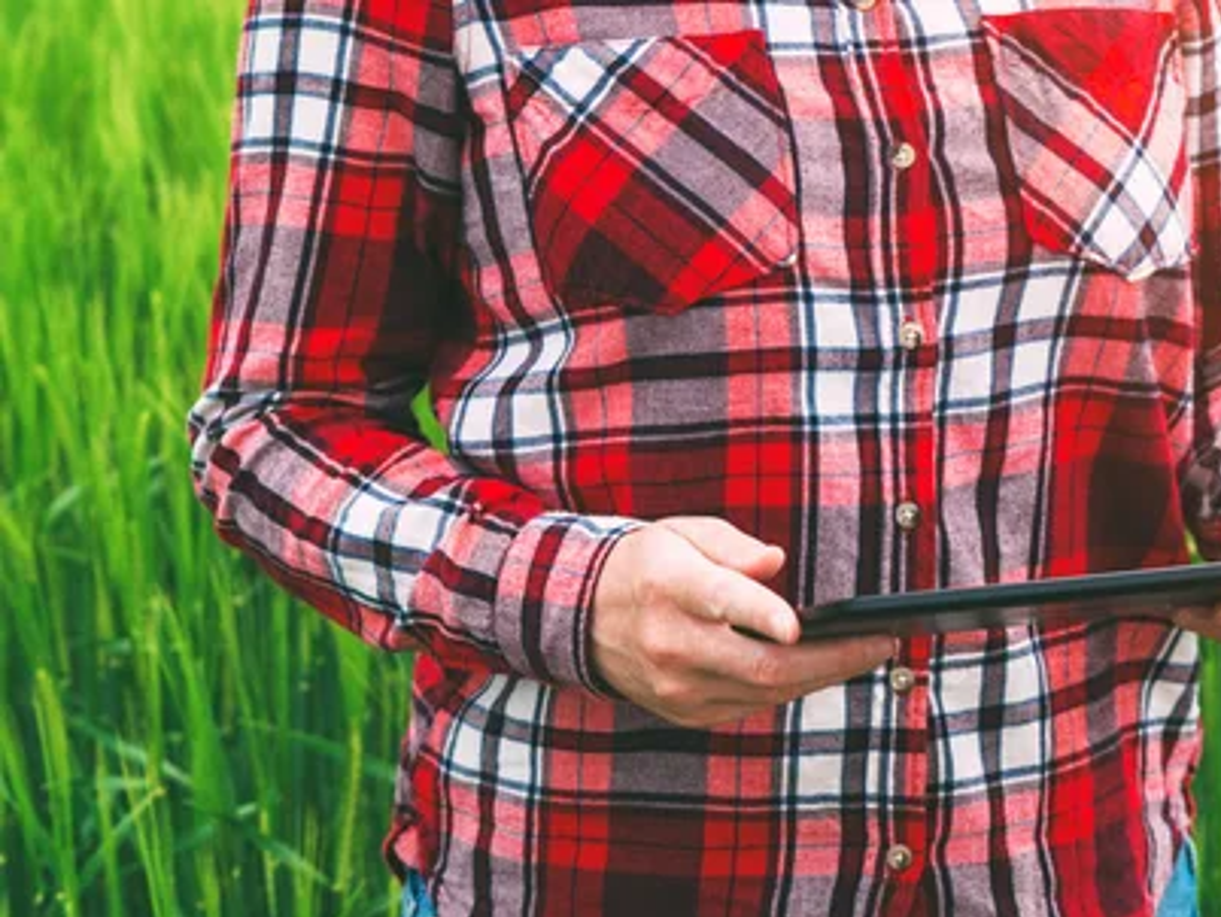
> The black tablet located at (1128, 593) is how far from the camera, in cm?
132.3
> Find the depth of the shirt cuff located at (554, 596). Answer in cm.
139.0
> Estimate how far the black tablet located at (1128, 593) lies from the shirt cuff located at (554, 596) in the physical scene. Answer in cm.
23.3
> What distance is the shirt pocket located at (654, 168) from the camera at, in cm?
144.3
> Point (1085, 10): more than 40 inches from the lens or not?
yes
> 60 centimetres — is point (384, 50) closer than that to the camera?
no
